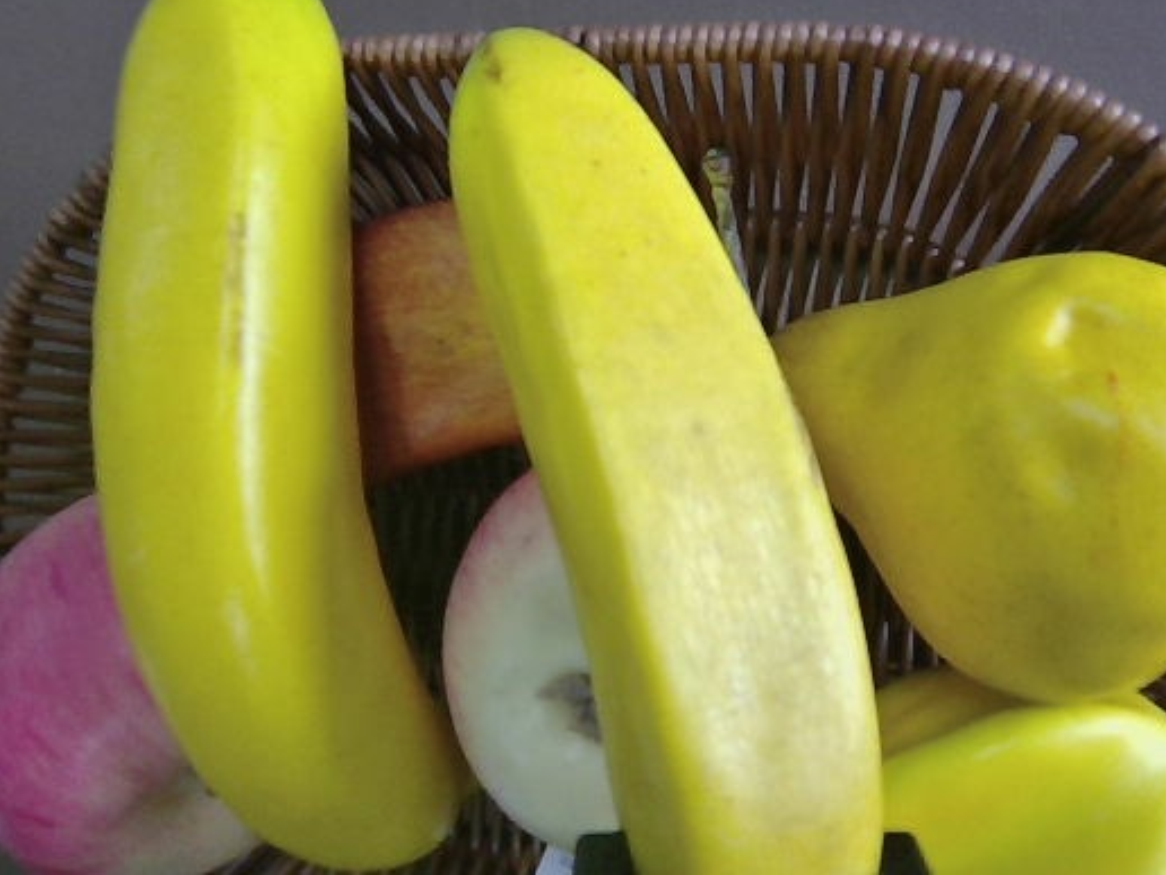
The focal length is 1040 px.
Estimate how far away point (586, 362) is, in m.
0.13
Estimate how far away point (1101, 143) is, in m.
0.18
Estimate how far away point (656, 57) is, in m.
0.20
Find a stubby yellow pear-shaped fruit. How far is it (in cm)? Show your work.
Location: (1047, 432)
Opposite edges: (991, 267), (1131, 688)
Apparent size = √((1131 − 991)² + (688 − 267)²) = 444 px
Physical size ≈ 7.2 cm
Distance from the camera = focal length × physical size ÷ apparent size = 1040 × 7.2 ÷ 444 = 16.9 cm
